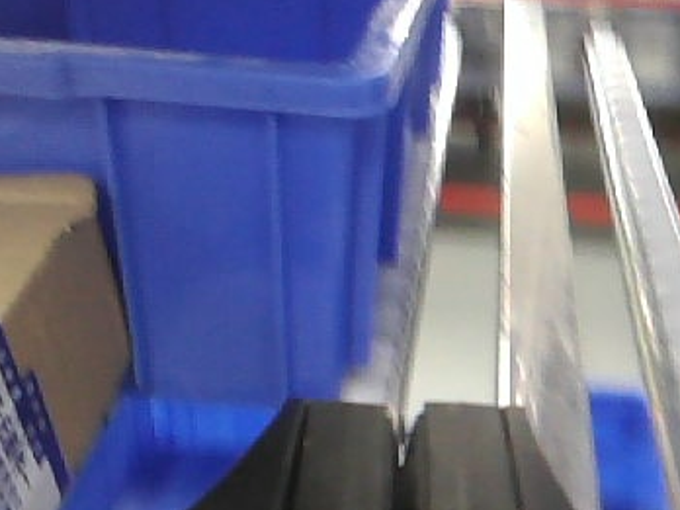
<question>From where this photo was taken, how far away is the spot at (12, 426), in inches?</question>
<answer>It's about 13.2 in away.</answer>
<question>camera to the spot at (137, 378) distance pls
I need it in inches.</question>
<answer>About 17.5 in from the camera.</answer>
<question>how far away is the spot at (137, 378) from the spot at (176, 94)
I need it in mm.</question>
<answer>My estimate is 151 mm.</answer>
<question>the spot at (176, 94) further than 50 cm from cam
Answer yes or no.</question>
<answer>No</answer>
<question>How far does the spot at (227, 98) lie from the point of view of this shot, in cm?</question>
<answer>The depth is 35.1 cm.</answer>
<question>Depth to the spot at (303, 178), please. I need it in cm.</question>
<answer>Around 37.3 cm.</answer>
